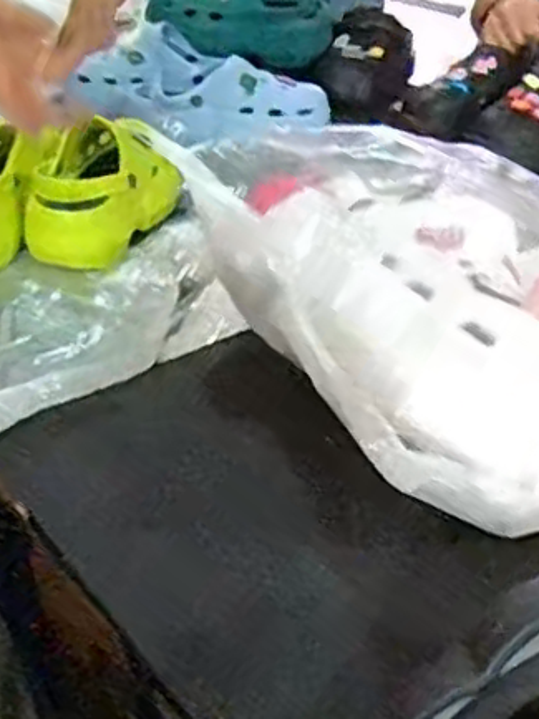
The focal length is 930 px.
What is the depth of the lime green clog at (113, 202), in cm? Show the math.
Endpoints: (24, 192), (181, 191)
Real size ≈ 16.6 cm
Apparent size = √((181 - 24)² + (192 - 191)²) = 157 px
Distance = focal length · real size / apparent size = 930 · 16.6 / 157 = 98.3 cm
